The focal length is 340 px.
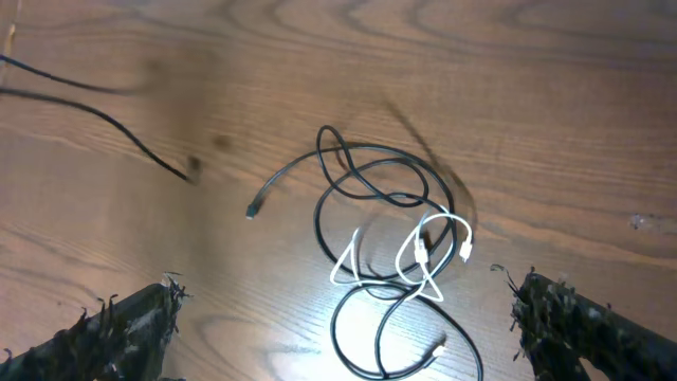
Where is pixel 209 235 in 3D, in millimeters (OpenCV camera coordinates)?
(-182, 68, 497)

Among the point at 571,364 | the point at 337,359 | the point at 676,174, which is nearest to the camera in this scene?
the point at 571,364

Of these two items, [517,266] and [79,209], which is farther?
[79,209]

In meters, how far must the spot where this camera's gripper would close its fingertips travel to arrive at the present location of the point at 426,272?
0.31

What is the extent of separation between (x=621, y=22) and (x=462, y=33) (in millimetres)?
150

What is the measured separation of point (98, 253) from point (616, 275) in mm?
713

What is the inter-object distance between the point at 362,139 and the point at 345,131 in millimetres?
25

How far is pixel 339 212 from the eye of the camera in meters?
0.43

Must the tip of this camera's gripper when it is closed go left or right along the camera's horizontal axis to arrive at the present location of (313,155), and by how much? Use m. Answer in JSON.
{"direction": "left", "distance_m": 0.028}

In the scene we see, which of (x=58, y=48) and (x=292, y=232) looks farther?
(x=58, y=48)

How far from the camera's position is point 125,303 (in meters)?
0.08

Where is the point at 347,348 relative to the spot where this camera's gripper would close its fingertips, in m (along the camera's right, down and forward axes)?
(0.015, 0.160, 0.323)

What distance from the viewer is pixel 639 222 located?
0.33m

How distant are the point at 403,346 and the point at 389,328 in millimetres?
25

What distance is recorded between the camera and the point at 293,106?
463 millimetres

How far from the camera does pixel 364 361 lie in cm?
40.9

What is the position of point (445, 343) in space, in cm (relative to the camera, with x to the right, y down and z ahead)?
(12.3, 17.2, 38.0)

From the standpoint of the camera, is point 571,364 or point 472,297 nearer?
point 571,364

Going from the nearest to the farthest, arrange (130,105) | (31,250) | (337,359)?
(337,359) → (130,105) → (31,250)

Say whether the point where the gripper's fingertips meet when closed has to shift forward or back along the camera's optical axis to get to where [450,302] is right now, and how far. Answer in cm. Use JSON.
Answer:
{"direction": "forward", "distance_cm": 28.6}

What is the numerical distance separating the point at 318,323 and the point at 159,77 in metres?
0.45

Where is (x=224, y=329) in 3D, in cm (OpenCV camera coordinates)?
(-15.5, 19.7, 47.9)

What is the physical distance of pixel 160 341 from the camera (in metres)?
0.09

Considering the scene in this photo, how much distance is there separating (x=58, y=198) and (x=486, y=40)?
73.3 cm

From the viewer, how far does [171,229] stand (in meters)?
0.52

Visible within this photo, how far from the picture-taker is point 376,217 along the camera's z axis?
1.363 feet

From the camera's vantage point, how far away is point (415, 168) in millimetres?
402
